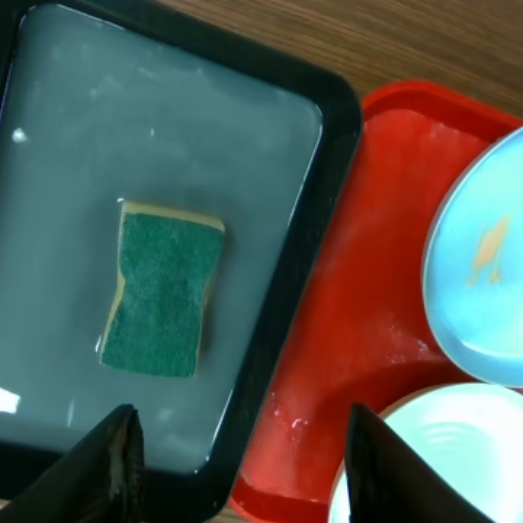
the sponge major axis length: 9.3 cm
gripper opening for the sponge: 4.9 cm
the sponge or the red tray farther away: the red tray
